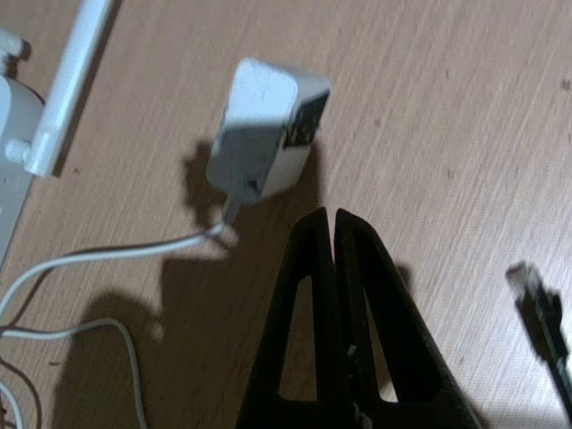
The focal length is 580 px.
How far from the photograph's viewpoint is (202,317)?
12.14 inches

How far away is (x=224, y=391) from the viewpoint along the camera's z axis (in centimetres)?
30.0

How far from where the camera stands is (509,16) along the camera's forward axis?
290 millimetres

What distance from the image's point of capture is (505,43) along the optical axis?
288 millimetres

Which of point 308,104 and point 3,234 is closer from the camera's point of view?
point 308,104

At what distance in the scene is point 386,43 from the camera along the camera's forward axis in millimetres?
304

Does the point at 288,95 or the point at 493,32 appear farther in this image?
the point at 493,32

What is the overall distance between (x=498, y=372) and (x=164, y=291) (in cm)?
17.7

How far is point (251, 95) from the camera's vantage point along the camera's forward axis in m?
0.243

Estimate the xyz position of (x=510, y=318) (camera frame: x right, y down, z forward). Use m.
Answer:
(0.104, 0.049, 0.266)

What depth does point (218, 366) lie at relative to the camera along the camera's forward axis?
30.2 cm

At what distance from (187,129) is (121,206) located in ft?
0.193

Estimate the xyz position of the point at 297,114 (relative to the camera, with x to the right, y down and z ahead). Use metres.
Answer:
(0.005, -0.041, 0.243)

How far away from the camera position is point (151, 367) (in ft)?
1.025

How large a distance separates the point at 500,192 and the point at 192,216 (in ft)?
0.525

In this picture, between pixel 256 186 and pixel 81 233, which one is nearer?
pixel 256 186

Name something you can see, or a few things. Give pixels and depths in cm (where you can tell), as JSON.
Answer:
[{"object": "ethernet cable", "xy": [556, 350]}, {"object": "adapter", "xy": [271, 135], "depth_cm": 24.3}]
